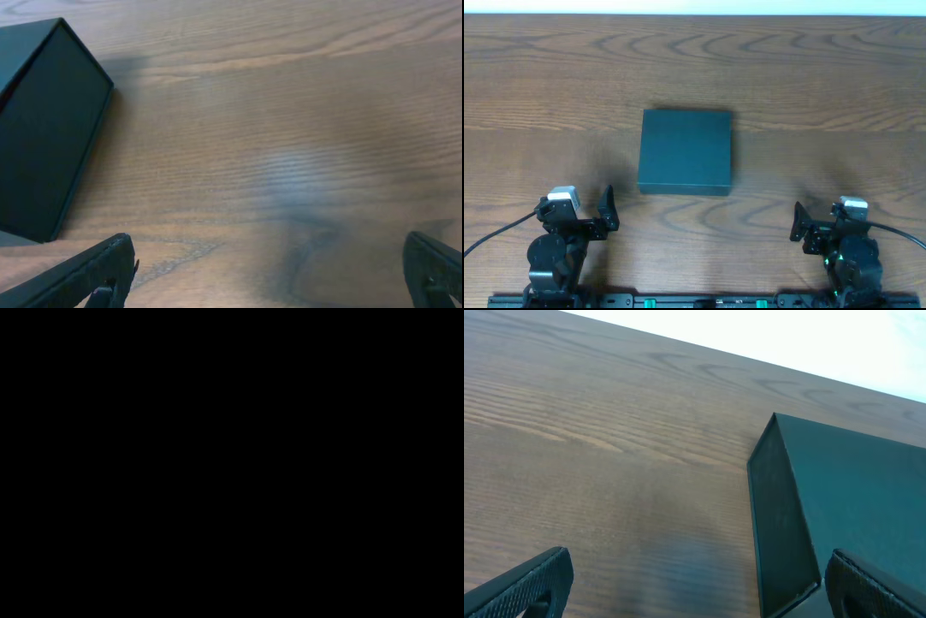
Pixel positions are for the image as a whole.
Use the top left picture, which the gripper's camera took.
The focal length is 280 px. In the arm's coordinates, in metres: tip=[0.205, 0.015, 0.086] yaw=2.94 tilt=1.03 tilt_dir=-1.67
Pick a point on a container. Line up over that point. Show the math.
Container: at (36, 129)
Where the gripper would land: (289, 294)
Offset right in the picture ≈ -0.185 m
Offset up in the picture ≈ 0.107 m
Picture right, in the arm's axes = (cos(yaw), sin(yaw)) = (cos(2.94), sin(2.94)) = (-0.980, 0.200)
Picture up, in the arm's axes = (-sin(yaw), cos(yaw)) = (-0.200, -0.980)
Move = offset right × picture right + offset up × picture up = -0.185 × (-0.980, 0.200) + 0.107 × (-0.200, -0.980) = (0.160, -0.142) m
Goal = tip + move = (0.205, 0.015) + (0.160, -0.142) = (0.365, -0.127) m
Distance to move = √(0.160² + (-0.142)²) = 0.214 m
Already lined up (within 0.02 m)? 0.214 ≥ 0.02, so no
